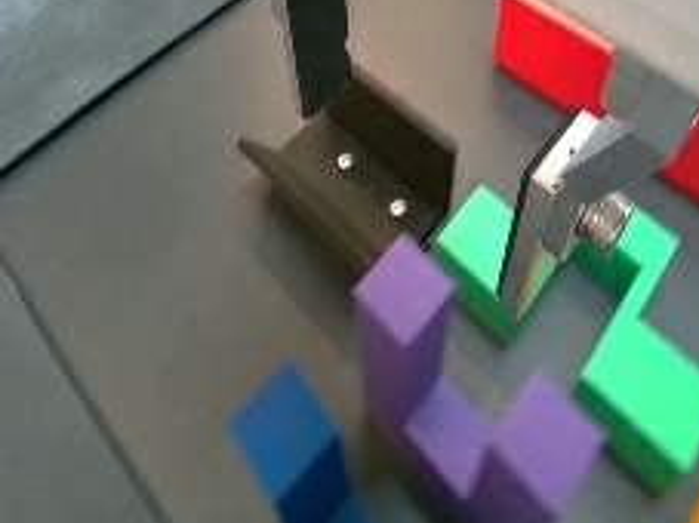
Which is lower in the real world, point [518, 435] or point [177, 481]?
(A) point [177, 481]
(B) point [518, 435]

(A)

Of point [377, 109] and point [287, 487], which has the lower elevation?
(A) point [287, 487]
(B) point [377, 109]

(B)

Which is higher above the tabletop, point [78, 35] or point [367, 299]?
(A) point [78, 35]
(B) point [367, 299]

(B)

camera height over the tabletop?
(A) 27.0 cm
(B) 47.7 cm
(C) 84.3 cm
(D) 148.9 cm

(A)

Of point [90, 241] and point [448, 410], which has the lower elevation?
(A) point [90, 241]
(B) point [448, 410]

(A)

